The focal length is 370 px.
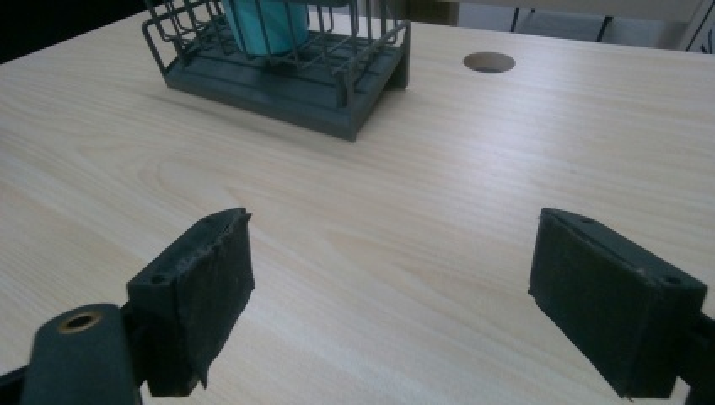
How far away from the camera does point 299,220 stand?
22.7 centimetres

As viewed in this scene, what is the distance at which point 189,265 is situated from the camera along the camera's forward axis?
0.068 m

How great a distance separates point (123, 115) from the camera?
0.340m

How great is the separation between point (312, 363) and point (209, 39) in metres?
0.344

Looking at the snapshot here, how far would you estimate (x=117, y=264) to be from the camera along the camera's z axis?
214 mm

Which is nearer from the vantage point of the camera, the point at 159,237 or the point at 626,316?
the point at 626,316

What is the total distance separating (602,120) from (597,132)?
0.057 ft

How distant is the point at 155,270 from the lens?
0.217 ft

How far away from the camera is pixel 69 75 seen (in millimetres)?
417

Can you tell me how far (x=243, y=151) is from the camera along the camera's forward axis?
0.284 meters

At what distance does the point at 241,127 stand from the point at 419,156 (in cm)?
15.2

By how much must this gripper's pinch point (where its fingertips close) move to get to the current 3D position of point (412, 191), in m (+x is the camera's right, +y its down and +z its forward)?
(0.027, -0.016, 0.124)

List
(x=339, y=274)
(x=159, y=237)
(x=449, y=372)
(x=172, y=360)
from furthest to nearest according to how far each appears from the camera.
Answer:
1. (x=159, y=237)
2. (x=339, y=274)
3. (x=449, y=372)
4. (x=172, y=360)

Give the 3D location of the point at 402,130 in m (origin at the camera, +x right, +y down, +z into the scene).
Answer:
(0.036, -0.057, 0.286)

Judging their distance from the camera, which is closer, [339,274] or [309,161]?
[339,274]

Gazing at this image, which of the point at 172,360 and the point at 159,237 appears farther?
the point at 159,237

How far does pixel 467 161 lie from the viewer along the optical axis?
0.829 feet

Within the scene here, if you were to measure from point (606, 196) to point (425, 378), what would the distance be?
158 millimetres

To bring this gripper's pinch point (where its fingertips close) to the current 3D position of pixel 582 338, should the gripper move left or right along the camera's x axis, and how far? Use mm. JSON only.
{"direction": "right", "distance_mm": 41}

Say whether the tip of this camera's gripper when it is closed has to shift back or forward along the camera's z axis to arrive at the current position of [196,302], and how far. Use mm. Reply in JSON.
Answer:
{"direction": "back", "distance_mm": 43}

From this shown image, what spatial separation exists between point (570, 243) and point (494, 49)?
0.361 meters

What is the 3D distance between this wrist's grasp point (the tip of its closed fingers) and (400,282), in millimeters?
85

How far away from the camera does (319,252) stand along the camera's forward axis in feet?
0.683

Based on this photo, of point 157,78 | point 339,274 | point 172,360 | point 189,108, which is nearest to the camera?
point 172,360

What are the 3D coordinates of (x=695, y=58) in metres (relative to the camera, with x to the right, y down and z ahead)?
(0.308, -0.132, 0.331)

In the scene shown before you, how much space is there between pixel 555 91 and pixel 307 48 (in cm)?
21.9

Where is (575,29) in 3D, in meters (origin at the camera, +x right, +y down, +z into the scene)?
(1.159, -0.917, 1.912)
